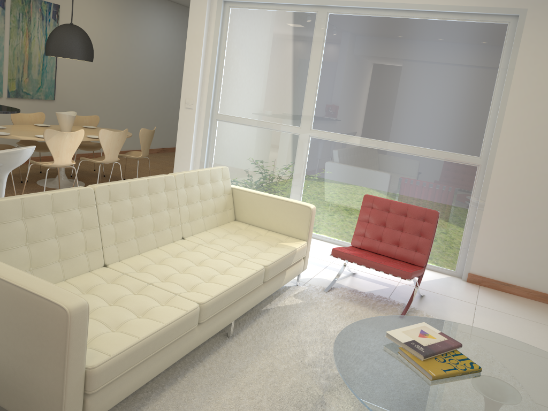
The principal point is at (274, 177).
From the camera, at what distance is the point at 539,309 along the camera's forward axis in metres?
4.39

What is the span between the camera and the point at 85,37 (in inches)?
244

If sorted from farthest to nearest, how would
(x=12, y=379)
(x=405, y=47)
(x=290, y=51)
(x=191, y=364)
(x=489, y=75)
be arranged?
(x=290, y=51) → (x=405, y=47) → (x=489, y=75) → (x=191, y=364) → (x=12, y=379)

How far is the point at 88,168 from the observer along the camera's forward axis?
309 inches

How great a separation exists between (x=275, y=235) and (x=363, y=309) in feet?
3.10

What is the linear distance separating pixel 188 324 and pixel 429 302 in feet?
8.25

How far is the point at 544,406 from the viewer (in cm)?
216

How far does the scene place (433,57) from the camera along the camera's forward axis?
4.86 meters

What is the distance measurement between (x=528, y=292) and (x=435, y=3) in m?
2.99

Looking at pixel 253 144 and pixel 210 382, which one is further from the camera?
pixel 253 144

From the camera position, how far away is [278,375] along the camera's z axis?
110 inches

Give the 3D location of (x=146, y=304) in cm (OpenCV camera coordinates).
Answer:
(-68, 68, 252)

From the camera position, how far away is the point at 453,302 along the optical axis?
14.0 ft

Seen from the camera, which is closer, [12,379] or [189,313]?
[12,379]

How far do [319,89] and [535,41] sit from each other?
2188mm

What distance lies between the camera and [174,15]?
998 cm

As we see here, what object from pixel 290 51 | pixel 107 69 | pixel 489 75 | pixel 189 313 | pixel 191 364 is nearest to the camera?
pixel 189 313

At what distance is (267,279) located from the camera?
11.1ft

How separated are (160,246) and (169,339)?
109 centimetres

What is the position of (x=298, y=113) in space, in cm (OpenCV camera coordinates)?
(29, -75, 559)

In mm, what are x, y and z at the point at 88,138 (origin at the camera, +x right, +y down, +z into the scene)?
(-2406, -502, 6148)

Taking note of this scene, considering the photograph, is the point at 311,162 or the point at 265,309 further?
the point at 311,162

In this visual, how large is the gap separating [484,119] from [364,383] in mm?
3418
